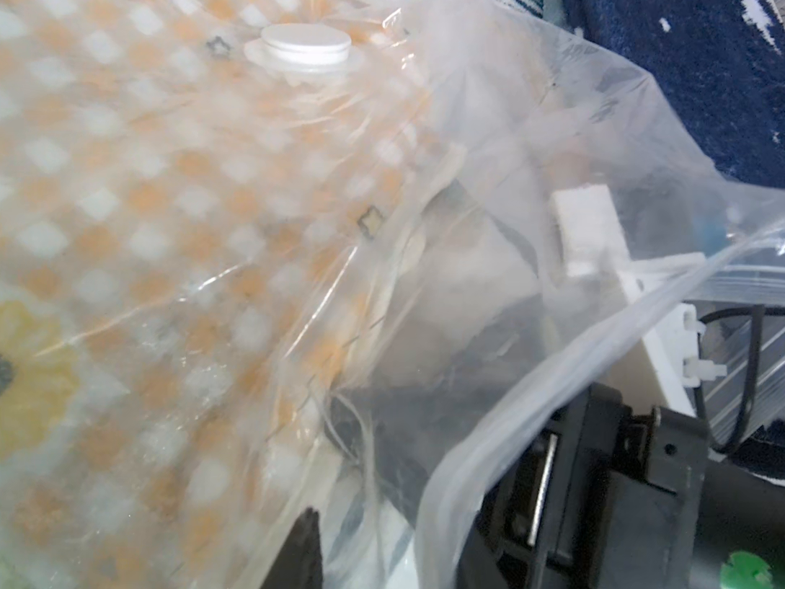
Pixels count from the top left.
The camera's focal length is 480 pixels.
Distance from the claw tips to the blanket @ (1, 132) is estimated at 19.7 cm.
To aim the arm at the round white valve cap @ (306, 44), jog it 4.2 cm to the left and 6.7 cm up.
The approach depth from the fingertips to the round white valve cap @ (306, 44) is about 21.5 cm.
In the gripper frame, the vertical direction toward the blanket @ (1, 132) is up.
